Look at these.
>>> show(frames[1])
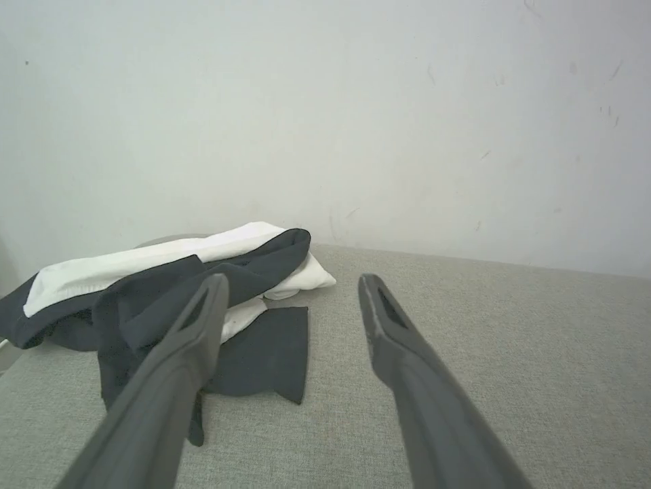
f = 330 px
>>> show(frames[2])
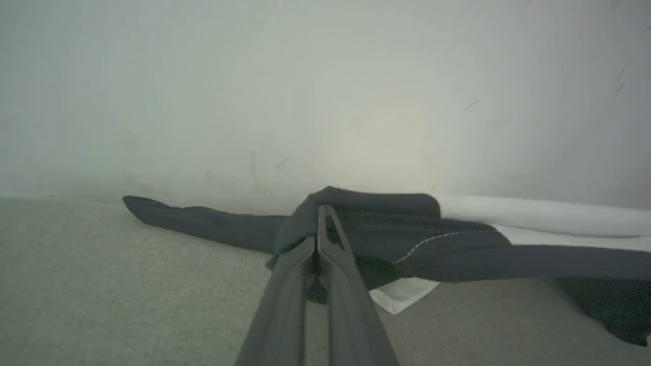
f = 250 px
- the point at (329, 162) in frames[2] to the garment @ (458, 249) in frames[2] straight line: 0.22 m
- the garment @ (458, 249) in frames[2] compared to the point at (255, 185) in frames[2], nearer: the garment @ (458, 249) in frames[2]
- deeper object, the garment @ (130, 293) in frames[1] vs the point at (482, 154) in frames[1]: the point at (482, 154) in frames[1]
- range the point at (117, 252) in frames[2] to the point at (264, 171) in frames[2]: 0.19 m
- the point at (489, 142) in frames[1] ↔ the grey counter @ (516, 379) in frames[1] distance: 0.40 m
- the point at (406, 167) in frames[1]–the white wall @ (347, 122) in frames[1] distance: 0.13 m
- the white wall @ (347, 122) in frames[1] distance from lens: 0.54 m
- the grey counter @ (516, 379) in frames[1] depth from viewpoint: 0.28 m
